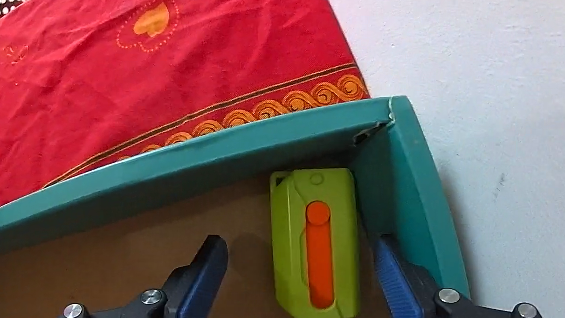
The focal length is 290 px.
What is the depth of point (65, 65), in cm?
13.4
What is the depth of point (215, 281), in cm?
9.7
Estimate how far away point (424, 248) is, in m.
0.097
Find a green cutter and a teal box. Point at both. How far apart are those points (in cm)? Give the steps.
Green cutter: pixel (314, 246), depth ≈ 11.4 cm
Teal box: pixel (414, 151), depth ≈ 9.9 cm
Gap in the image plane ≈ 5.3 cm
Depth gap = 11.4 − 9.9 = 1.5 cm
Straight-line distance = √(gap in the image plane² + depth gap²) = √(5.3² + 1.5²) = 5.5 cm
